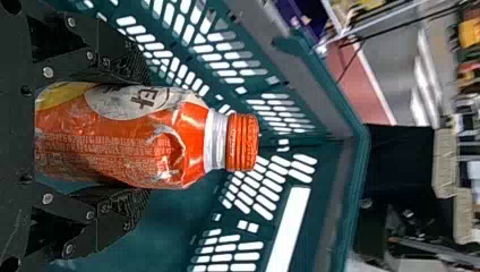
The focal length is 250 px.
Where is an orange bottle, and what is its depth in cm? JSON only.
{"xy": [119, 136], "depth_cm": 14.5}
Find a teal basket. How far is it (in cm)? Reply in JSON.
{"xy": [359, 170], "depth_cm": 28.6}
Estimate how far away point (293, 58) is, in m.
0.240
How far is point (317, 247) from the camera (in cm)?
26.6
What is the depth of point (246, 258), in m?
0.332
